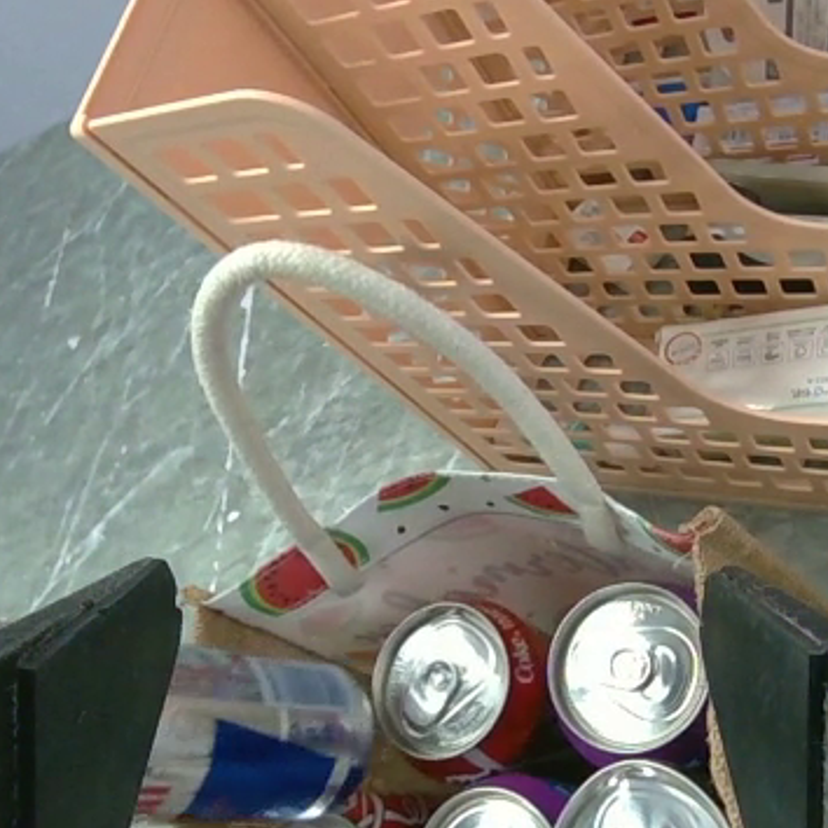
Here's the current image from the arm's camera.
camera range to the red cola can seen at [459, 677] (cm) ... 31.4
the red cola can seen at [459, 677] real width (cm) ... 6.3
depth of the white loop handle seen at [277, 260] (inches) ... 9.2
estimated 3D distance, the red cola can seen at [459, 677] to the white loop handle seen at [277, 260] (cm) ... 15.5
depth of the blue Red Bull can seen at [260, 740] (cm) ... 27.3
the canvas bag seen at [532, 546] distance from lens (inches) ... 13.5
